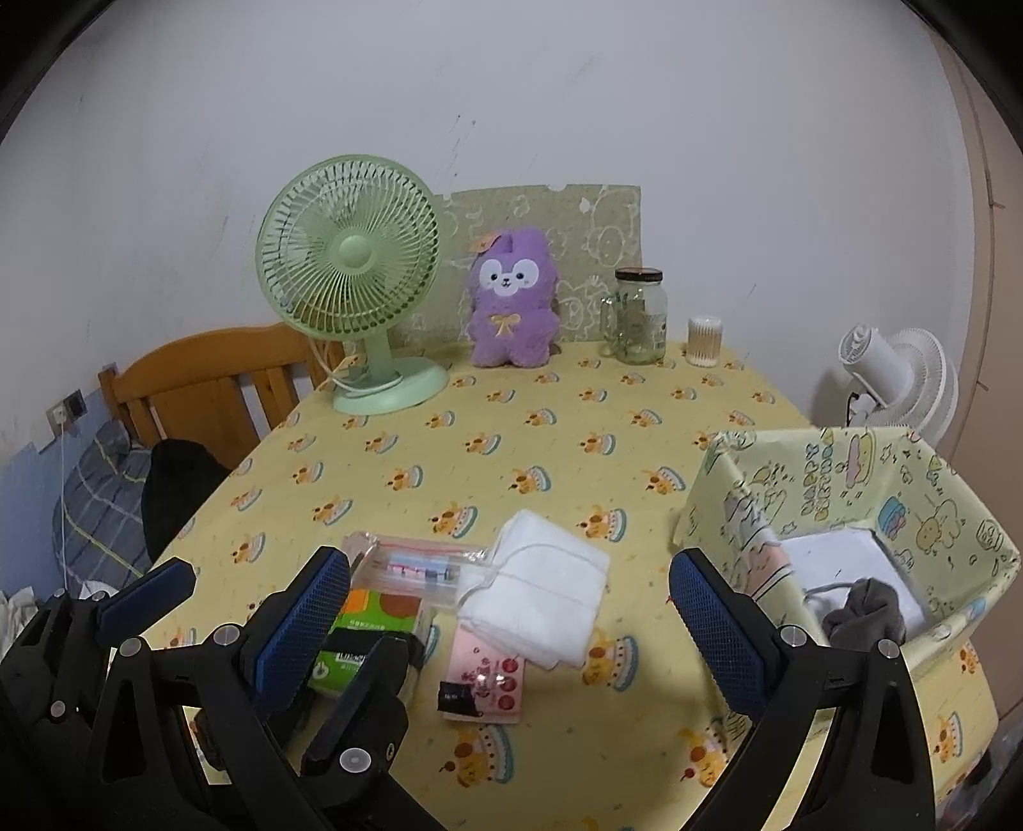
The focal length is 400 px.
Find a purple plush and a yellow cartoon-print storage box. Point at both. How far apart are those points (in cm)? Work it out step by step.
Purple plush: at (513, 324), depth ≈ 54.6 cm
Yellow cartoon-print storage box: at (765, 489), depth ≈ 20.2 cm
Gap in the image plane ≈ 24.6 cm
Depth gap = 54.6 - 20.2 = 34.4 cm
Straight-line distance = √(gap in the image plane² + depth gap²) = √(24.6² + 34.4²) = 42.3 cm
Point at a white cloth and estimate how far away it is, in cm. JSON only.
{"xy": [541, 601], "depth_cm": 19.4}
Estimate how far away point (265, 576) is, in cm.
25.6
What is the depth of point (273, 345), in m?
0.665
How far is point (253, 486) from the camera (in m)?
0.360
